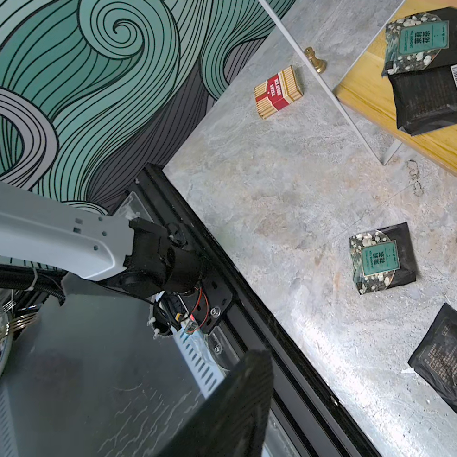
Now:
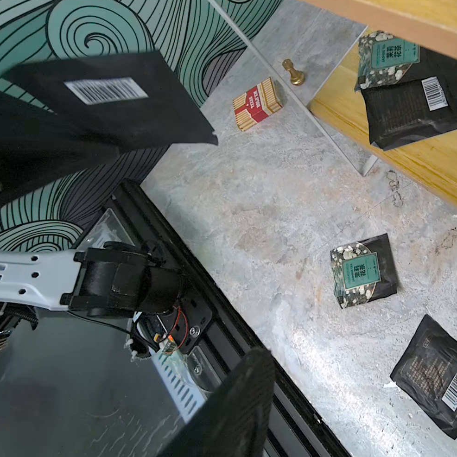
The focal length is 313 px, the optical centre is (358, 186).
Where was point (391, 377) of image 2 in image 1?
[409, 363]
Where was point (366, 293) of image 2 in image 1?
[385, 280]
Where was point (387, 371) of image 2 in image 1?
[405, 357]
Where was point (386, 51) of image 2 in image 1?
[414, 37]
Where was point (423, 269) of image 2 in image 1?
[443, 258]
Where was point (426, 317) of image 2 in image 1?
[445, 305]
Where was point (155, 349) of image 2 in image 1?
[177, 327]
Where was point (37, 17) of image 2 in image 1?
[69, 2]
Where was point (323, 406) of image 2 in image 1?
[341, 389]
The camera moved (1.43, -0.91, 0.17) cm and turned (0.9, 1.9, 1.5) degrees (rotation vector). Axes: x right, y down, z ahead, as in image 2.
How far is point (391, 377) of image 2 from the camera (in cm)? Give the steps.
Match in image 1: (409, 363)
Lens distortion: small, but non-square pixels can throw off triangulation
Depth by eye ≈ 36.4 cm
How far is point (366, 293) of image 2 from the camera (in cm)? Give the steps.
Match in image 1: (385, 280)
Lens distortion: small, but non-square pixels can throw off triangulation
Depth by eye ≈ 40.1 cm
